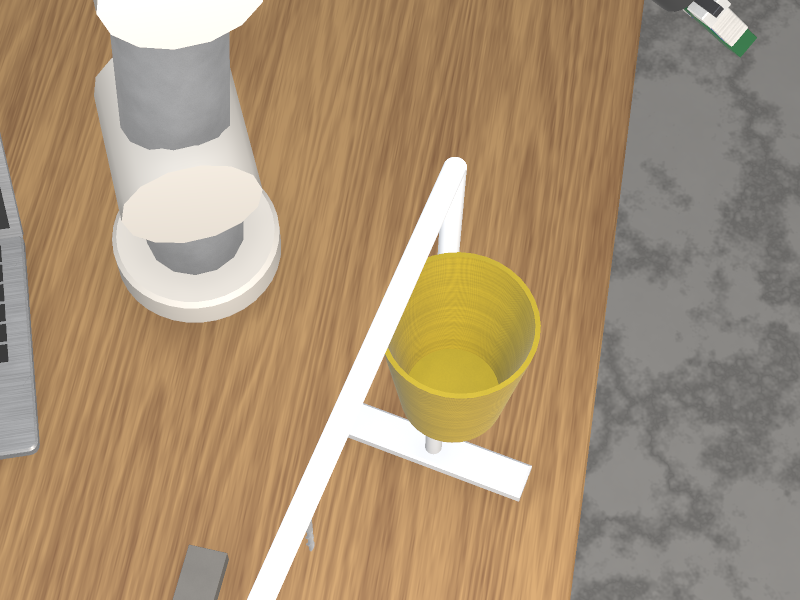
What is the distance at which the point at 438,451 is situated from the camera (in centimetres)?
132.6

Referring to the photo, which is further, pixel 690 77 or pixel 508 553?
pixel 690 77

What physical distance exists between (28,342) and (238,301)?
17.8 centimetres

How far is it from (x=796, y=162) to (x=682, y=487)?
577 mm

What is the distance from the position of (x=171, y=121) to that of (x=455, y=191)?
12.22 inches

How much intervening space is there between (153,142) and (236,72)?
32.8 cm

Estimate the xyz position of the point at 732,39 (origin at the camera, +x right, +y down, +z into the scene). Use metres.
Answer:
(0.262, -0.205, 1.290)

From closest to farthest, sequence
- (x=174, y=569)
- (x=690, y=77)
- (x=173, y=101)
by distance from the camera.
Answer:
(x=173, y=101) < (x=174, y=569) < (x=690, y=77)

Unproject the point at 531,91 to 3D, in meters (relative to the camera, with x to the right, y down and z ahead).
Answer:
(0.120, -0.191, 1.502)

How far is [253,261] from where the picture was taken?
138.0 centimetres

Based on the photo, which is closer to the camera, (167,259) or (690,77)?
(167,259)

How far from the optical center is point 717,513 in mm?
2280

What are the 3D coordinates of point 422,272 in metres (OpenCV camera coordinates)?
(0.013, -0.016, 0.946)

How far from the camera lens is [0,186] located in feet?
4.549

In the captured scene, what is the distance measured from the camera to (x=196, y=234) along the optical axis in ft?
4.198

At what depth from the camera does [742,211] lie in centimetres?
249.9

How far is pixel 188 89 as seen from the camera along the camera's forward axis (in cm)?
113.8

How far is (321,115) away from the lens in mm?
1487

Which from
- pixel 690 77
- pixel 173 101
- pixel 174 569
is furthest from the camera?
pixel 690 77

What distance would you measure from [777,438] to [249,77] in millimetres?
1140

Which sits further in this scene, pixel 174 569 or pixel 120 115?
pixel 174 569

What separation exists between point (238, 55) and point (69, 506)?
0.455 m

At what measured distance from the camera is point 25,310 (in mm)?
1382
